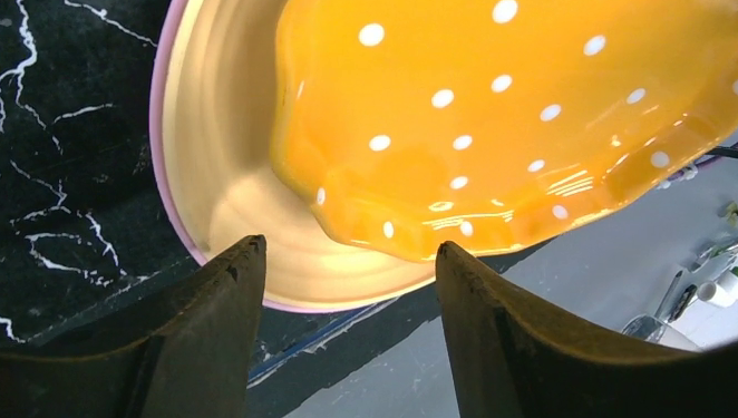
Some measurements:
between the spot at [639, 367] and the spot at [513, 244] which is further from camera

spot at [513, 244]

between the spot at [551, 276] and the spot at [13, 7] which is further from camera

spot at [551, 276]

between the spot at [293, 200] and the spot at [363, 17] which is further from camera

spot at [293, 200]

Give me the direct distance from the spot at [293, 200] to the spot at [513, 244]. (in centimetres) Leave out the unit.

10.6

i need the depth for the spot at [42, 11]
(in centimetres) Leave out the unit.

12.0

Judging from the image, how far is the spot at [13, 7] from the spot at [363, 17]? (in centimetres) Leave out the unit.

9.0

